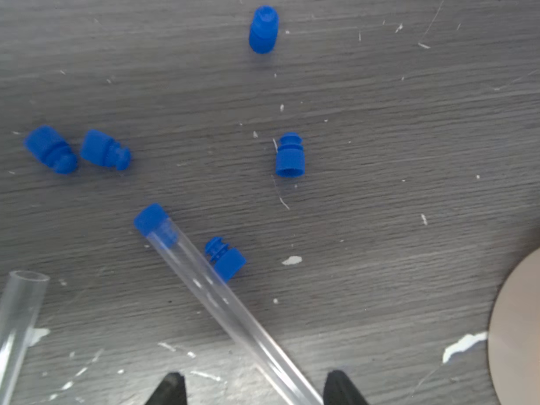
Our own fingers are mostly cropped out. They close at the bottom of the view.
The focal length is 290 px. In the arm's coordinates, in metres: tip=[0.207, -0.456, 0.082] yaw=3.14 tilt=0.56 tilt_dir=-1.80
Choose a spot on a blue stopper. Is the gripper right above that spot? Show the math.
Blue stopper: pixel (45, 142)
Going straight down, the gripper lands at: (230, 335)
Offset right in the picture ≈ -0.090 m
Offset up in the picture ≈ 0.091 m
Picture right, in the arm's axes = (cos(yaw), sin(yaw)) = (cos(3.14), sin(3.14)) = (-1.000, 0.002)
Picture up, in the arm's axes = (-sin(yaw), cos(yaw)) = (-0.002, -1.000)
Move = offset right × picture right + offset up × picture up = -0.090 × (-1.000, 0.002) + 0.091 × (-0.002, -1.000) = (0.090, -0.091) m
Goal = tip + move = (0.207, -0.456) + (0.090, -0.091) = (0.297, -0.547) m
Length of the move = √(0.090² + (-0.091)²) = 0.128 m
Lined up (within 0.02 m)? 0.128 ≥ 0.02, so no
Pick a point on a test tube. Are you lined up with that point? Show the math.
Test tube: pixel (24, 292)
Going straight down, the gripper lands at: (230, 335)
Offset right in the picture ≈ -0.105 m
Offset up in the picture ≈ 0.023 m
Picture right, in the arm's axes = (cos(yaw), sin(yaw)) = (cos(3.14), sin(3.14)) = (-1.000, 0.002)
Picture up, in the arm's axes = (-sin(yaw), cos(yaw)) = (-0.002, -1.000)
Move = offset right × picture right + offset up × picture up = -0.105 × (-1.000, 0.002) + 0.023 × (-0.002, -1.000) = (0.105, -0.023) m
Goal = tip + move = (0.207, -0.456) + (0.105, -0.023) = (0.312, -0.479) m
Length of the move = √(0.105² + (-0.023)²) = 0.107 m
Lined up (within 0.02 m)? 0.107 ≥ 0.02, so no
